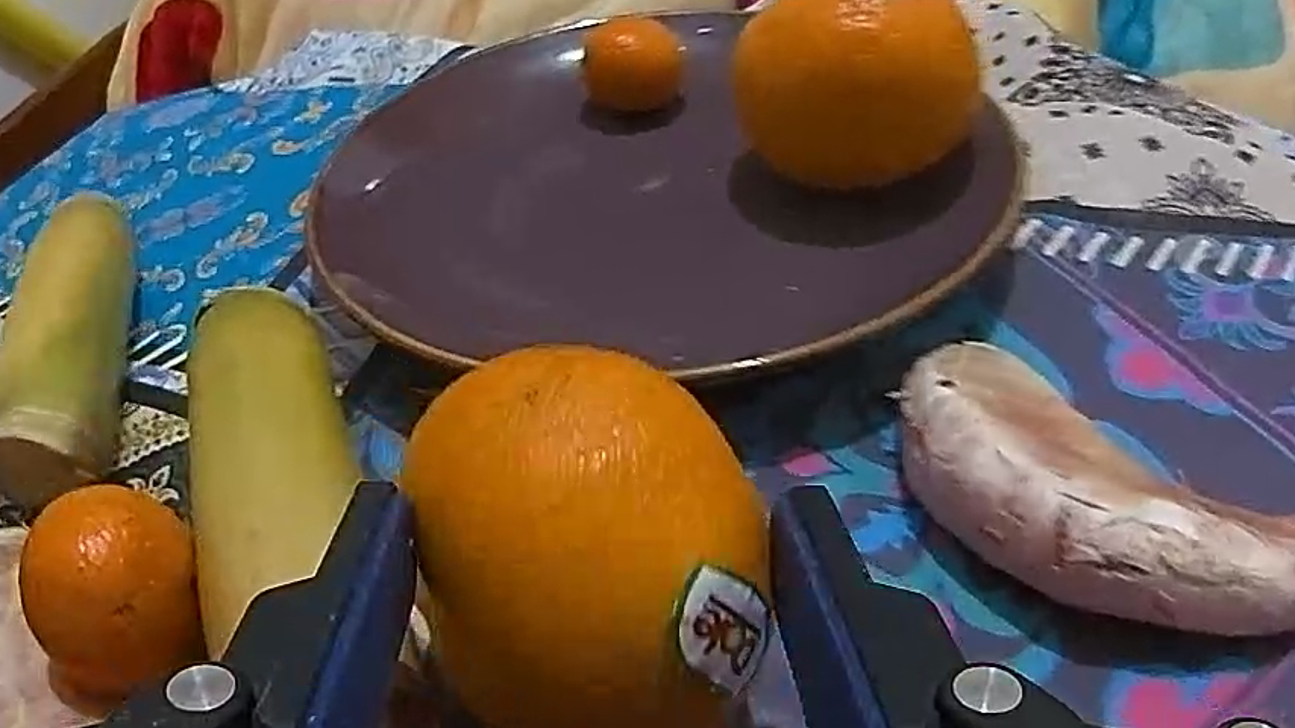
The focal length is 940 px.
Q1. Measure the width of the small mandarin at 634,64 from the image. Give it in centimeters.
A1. Roughly 3 centimeters.

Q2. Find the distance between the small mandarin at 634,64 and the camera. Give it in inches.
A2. 11 inches, roughly.

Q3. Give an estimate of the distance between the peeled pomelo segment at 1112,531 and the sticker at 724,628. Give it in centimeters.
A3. It's about 7 centimeters.

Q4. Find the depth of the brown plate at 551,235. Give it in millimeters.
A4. It's 252 millimeters away.

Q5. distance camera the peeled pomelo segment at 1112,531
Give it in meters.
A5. Around 0.13 meters.

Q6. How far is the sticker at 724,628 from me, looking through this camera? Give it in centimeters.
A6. Close to 11 centimeters.

